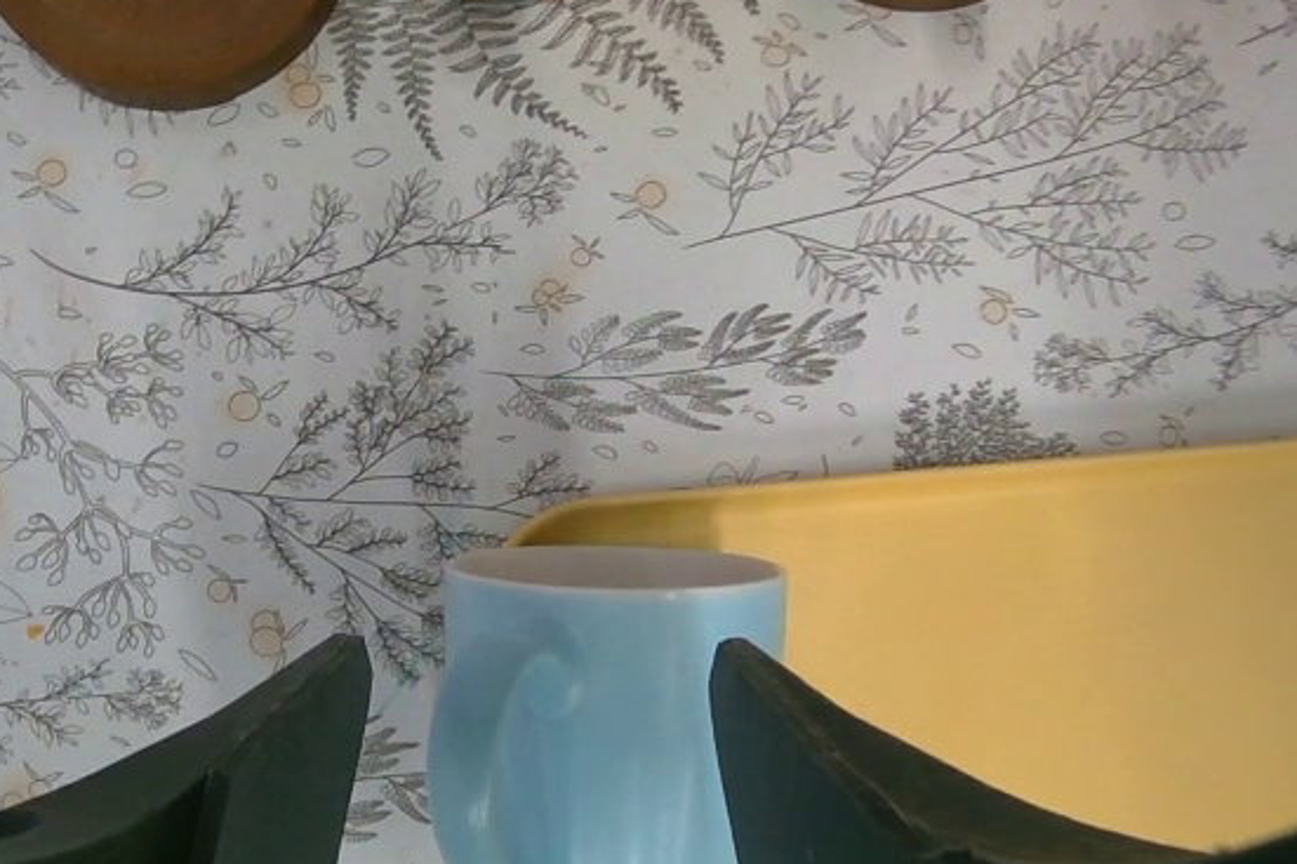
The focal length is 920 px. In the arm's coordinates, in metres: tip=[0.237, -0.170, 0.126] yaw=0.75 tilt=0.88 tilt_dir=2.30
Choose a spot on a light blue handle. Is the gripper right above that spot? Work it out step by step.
Light blue handle: at (502, 672)
Spot straight below the gripper: (535, 635)
Offset right in the picture ≈ -0.007 m
Offset up in the picture ≈ -0.007 m
Picture right, in the arm's axes = (cos(yaw), sin(yaw)) = (cos(0.75), sin(0.75)) = (0.732, 0.682)
Picture up, in the arm's axes = (-sin(yaw), cos(yaw)) = (-0.682, 0.732)
Move = offset right × picture right + offset up × picture up = -0.007 × (0.732, 0.682) + (-0.007) × (-0.682, 0.732) = (0.000, -0.010) m
New position = tip + move = (0.237, -0.170) + (0.000, -0.010) = (0.237, -0.180) m
Distance to move = √(0.000² + (-0.010)²) = 0.010 m
Lined up (within 0.02 m)? 0.010 < 0.02, so yes
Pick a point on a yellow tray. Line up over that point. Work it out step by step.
Yellow tray: at (1079, 629)
Spot straight below the gripper: (535, 635)
Offset right in the picture ≈ 0.159 m
Offset up in the picture ≈ -0.007 m
Picture right, in the arm's axes = (cos(yaw), sin(yaw)) = (cos(0.75), sin(0.75)) = (0.732, 0.682)
Picture up, in the arm's axes = (-sin(yaw), cos(yaw)) = (-0.682, 0.732)
Move = offset right × picture right + offset up × picture up = 0.159 × (0.732, 0.682) + (-0.007) × (-0.682, 0.732) = (0.121, 0.103) m
New position = tip + move = (0.237, -0.170) + (0.121, 0.103) = (0.358, -0.067) m
Distance to move = √(0.121² + 0.103²) = 0.159 m
Lined up to begin with (within 0.02 m)? 0.159 ≥ 0.02, so no
